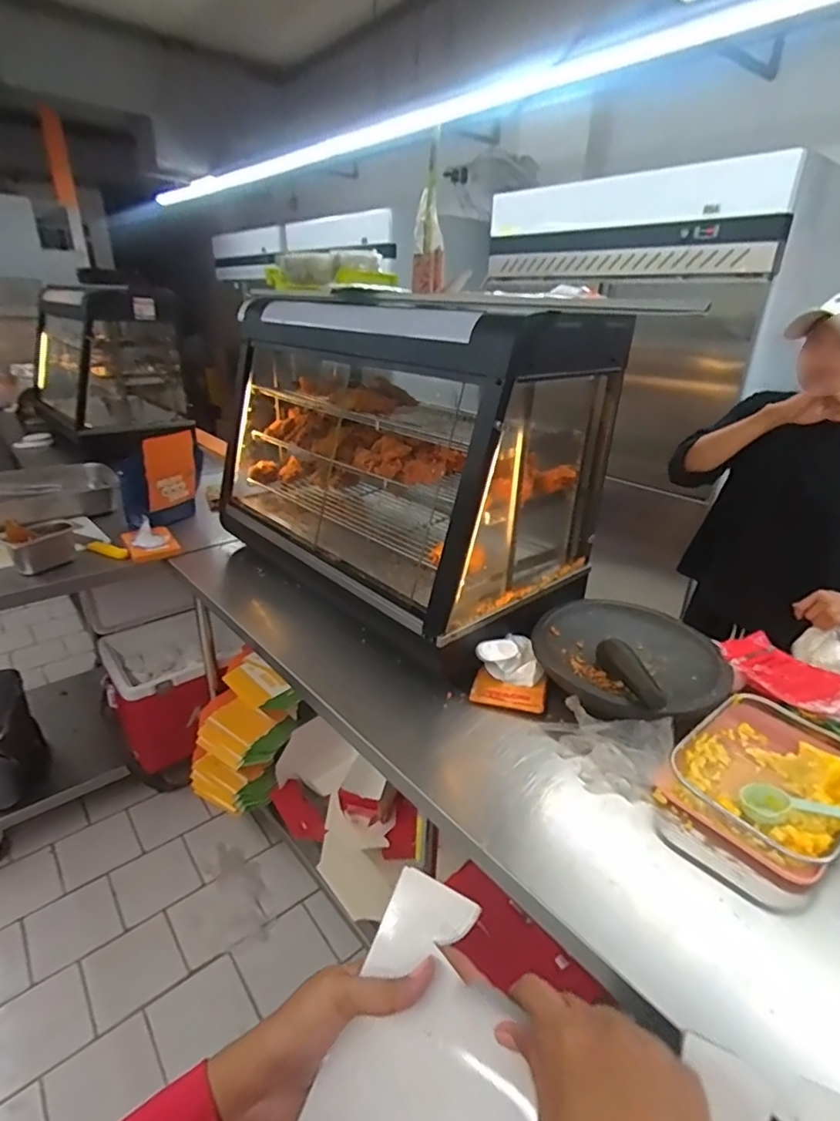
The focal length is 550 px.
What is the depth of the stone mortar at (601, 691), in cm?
104.1
